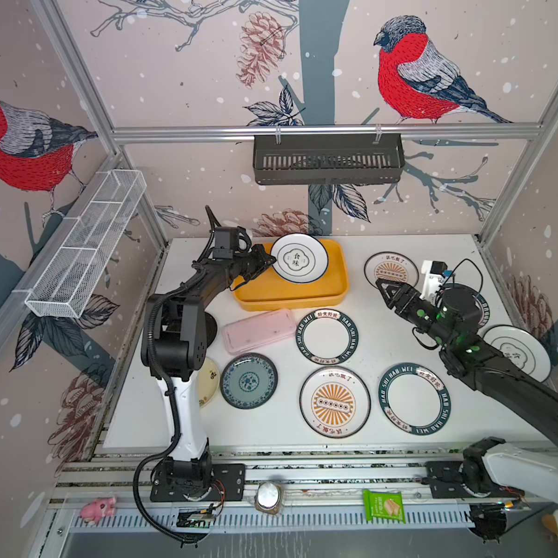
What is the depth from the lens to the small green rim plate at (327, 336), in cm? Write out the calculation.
Actual size ≈ 18.1 cm
Edges: (295, 336), (359, 336)
Size in pixels = 359 - 295 = 64 px
Focal length ≈ 340 px
Distance = focal length · actual size / size in pixels = 340 · 18.1 / 64 = 96.2 cm
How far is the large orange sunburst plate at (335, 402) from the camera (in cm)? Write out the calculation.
Actual size ≈ 17.3 cm
Edges: (335, 366), (335, 439)
Size in pixels = 439 - 366 = 73 px
Distance = focal length · actual size / size in pixels = 340 · 17.3 / 73 = 80.6 cm
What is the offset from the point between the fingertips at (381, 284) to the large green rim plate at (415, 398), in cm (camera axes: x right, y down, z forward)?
9.7, 29.3, 6.0
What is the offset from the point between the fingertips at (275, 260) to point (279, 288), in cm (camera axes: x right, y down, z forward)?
1.4, 8.1, -3.7
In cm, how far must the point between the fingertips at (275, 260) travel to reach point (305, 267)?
9.3
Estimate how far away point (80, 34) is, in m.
0.774
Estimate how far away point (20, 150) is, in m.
0.679
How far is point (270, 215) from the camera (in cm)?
119.9
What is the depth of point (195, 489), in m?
0.685
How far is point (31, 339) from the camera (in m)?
0.700
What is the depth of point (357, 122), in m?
0.956
